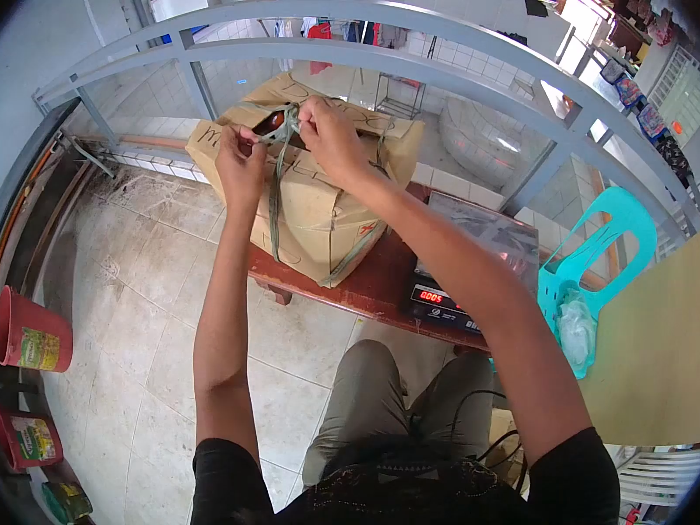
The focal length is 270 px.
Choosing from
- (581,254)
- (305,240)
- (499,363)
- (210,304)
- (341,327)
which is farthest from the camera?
(341,327)

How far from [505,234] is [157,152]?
1.793 m

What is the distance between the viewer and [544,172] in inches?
67.34

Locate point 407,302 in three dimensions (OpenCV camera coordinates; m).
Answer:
(0.145, 0.101, 0.657)

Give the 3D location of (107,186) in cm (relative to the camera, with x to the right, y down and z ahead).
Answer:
(-180.5, -56.1, 132.2)

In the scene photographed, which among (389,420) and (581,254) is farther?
(581,254)

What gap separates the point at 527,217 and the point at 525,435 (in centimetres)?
133.5

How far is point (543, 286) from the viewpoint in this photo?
72.4 centimetres

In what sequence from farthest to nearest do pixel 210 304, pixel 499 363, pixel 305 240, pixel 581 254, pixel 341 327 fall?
pixel 341 327, pixel 581 254, pixel 305 240, pixel 210 304, pixel 499 363

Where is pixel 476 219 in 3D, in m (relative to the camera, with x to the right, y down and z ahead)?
(0.319, -0.106, 0.621)

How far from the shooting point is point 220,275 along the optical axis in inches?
11.76

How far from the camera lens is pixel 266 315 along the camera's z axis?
1043 millimetres

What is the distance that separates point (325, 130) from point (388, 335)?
0.895 metres

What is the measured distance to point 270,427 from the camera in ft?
2.903

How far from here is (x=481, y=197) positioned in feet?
3.957

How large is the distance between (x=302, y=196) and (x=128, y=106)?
264.3cm

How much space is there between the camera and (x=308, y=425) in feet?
2.984

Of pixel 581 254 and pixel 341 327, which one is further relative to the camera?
pixel 341 327

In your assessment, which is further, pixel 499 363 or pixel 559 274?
pixel 559 274

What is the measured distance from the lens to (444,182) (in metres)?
1.204

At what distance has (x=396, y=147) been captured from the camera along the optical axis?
427 mm

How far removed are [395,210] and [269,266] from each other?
47.0cm

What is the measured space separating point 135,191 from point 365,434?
1830 millimetres
